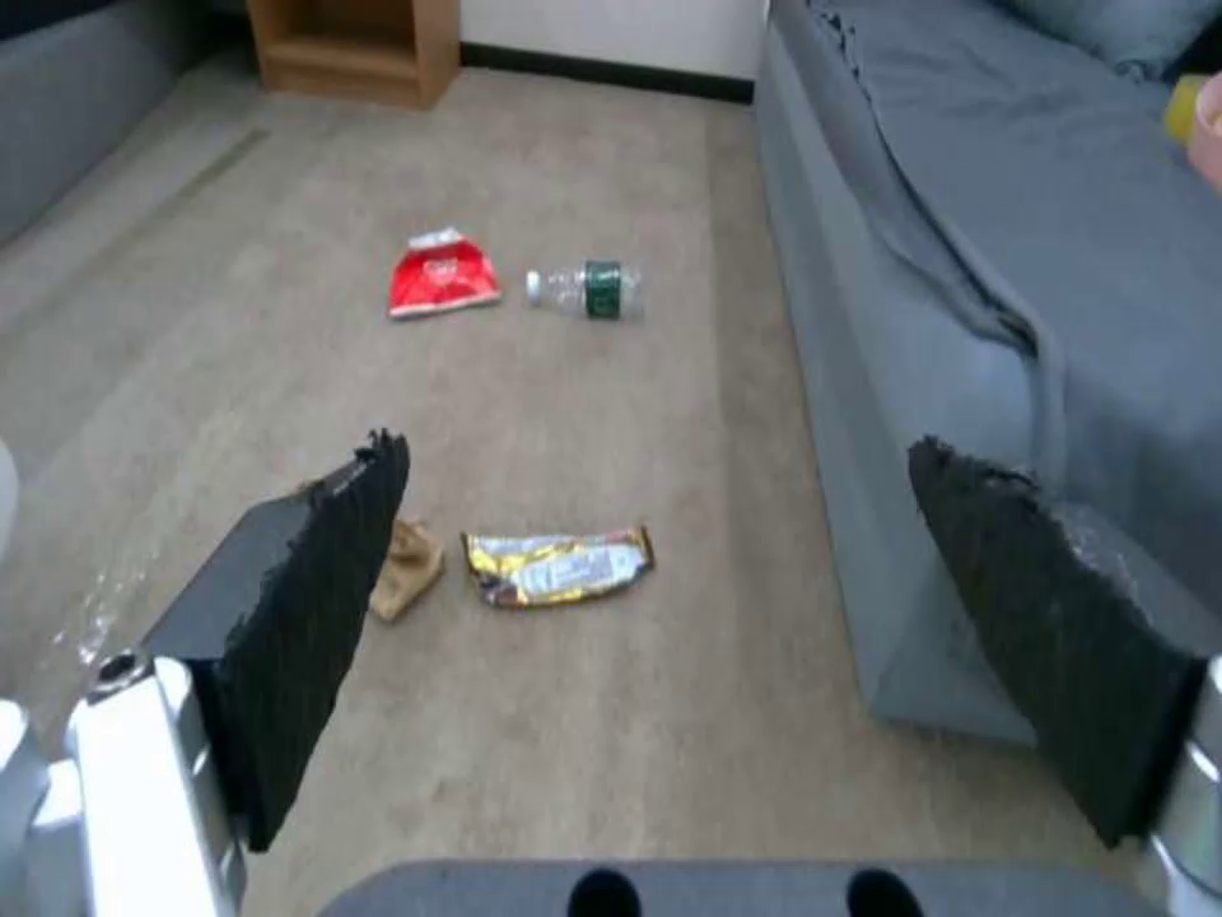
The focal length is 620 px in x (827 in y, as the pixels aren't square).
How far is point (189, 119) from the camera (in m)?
1.319
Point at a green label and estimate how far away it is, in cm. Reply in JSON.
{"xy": [600, 271], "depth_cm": 94.5}
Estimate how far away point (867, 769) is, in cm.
55.8
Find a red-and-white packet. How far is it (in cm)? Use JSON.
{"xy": [443, 275], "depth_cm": 94.6}
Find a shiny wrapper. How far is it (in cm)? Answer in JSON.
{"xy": [549, 568], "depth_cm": 64.8}
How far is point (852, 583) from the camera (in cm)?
63.6
